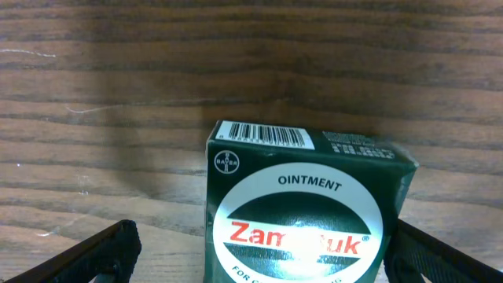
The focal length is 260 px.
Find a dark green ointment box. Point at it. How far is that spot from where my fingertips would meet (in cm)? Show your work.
Where the fingertips would meet: at (251, 232), depth ≈ 9.5 cm
Dark green ointment box: at (308, 185), depth ≈ 7.6 cm
Forward = object depth − fingertip depth = 7.6 − 9.5 = -1.9 cm
Right of the fingertips ≈ 1.7 cm
Down from the fingertips ≈ -2.1 cm
Straight-line distance = √(forward² + right² + down²) = √((-1.9)² + 1.7² + (-2.1)²) = 3.3 cm
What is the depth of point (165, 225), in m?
0.12
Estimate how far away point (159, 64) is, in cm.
9.1
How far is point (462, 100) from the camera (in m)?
0.09
